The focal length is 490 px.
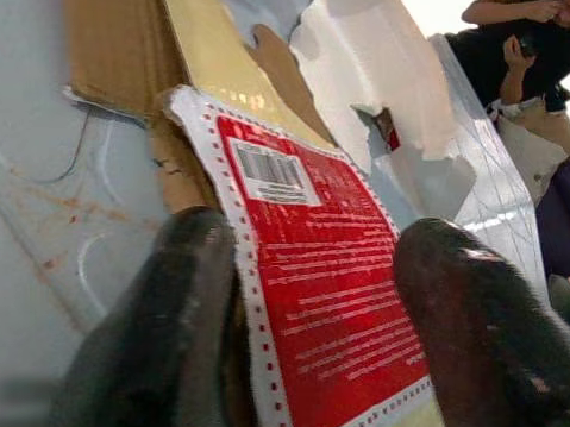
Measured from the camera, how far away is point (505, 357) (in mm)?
65

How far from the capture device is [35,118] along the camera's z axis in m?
0.096

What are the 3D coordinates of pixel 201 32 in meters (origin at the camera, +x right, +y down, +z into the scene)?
(-0.025, -0.055, 0.144)

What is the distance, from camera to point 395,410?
0.124m

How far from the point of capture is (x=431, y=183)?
268 millimetres

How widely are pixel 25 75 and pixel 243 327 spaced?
69mm

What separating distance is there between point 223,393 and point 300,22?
0.634 ft

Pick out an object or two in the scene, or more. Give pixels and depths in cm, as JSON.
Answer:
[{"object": "red packet", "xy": [314, 265], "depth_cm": 12.4}]

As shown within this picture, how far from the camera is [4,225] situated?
0.084 m

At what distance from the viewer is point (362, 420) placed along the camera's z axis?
0.368ft

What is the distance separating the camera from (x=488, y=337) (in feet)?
0.222

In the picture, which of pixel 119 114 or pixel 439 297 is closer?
pixel 439 297

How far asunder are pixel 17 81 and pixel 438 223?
0.292 ft

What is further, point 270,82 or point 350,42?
point 350,42

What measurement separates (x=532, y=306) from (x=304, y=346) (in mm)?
51

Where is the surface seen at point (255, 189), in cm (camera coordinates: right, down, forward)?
(-0.8, -0.6, 12.2)

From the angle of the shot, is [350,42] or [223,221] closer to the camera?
[223,221]

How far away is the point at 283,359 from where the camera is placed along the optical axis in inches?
3.96
